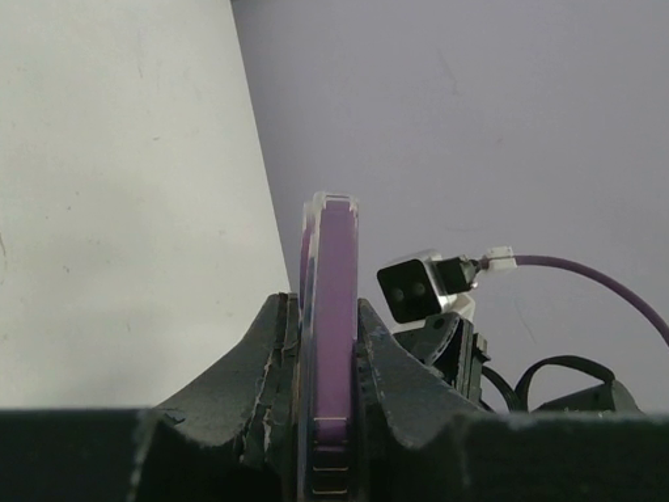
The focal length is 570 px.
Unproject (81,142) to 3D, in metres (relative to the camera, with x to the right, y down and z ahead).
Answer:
(-0.196, -0.084, 0.437)

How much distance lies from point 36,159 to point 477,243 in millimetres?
563

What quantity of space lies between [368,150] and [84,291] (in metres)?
0.510

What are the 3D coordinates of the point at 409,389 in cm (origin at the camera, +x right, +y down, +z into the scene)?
(1.1, 2.1, 8.5)

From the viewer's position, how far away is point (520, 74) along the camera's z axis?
2.509 feet

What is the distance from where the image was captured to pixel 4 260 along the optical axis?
1.122 feet

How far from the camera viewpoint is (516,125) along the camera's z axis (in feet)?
2.512

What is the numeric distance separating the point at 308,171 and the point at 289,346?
75.6 centimetres

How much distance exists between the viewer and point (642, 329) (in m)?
0.724

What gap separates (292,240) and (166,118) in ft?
1.062

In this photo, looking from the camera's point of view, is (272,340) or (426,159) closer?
(272,340)

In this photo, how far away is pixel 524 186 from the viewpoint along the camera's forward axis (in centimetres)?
76.2

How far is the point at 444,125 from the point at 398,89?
0.280 ft

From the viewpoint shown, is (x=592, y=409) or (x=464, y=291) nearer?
(x=592, y=409)

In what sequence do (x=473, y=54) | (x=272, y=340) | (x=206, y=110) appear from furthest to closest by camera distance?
1. (x=473, y=54)
2. (x=206, y=110)
3. (x=272, y=340)

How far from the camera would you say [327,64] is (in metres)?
0.843

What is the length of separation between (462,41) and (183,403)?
2.622 feet

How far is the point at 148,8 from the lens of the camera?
58.9cm

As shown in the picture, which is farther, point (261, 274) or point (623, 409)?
point (261, 274)

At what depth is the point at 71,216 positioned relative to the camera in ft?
1.337

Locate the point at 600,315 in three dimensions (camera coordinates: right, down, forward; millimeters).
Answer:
(345, 83, 738)

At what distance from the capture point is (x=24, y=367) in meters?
0.339

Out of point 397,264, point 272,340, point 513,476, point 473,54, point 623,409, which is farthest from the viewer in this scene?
point 473,54
